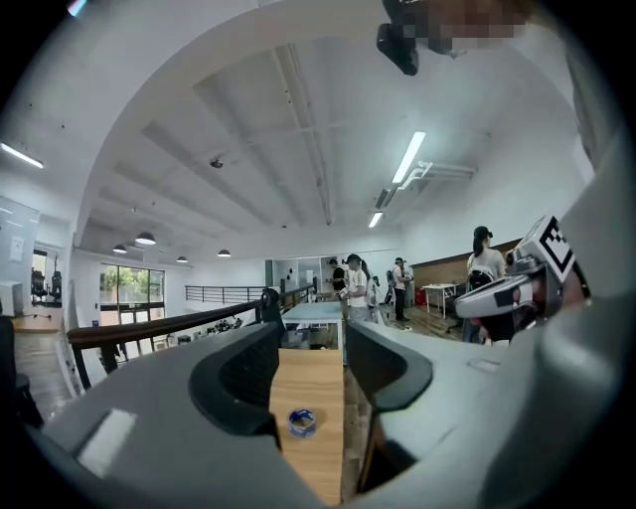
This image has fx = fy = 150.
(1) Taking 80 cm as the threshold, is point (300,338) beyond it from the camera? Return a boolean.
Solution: true
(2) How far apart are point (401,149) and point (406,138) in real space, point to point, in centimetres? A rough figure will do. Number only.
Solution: 29
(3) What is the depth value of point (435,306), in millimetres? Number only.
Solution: 3797
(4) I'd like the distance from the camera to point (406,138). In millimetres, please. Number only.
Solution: 2041
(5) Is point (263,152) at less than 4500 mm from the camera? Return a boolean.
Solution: true
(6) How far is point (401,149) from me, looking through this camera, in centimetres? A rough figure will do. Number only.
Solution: 232
